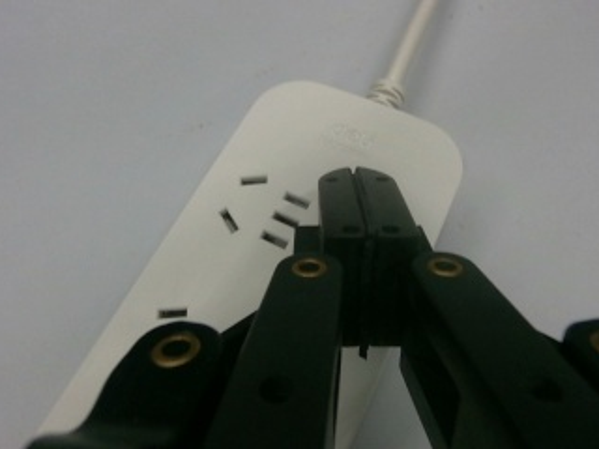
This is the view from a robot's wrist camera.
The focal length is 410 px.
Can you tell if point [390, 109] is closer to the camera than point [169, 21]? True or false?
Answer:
True.
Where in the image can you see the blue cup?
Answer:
The camera can't see the blue cup from here.
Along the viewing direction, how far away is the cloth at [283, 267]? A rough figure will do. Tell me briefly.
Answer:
I'd need a view that shows the cloth, and this one doesn't.
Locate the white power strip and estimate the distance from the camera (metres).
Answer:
[238, 253], 0.11 m
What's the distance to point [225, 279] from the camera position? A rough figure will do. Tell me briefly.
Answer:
Seen from the camera, point [225, 279] lies at a depth of 0.11 m.
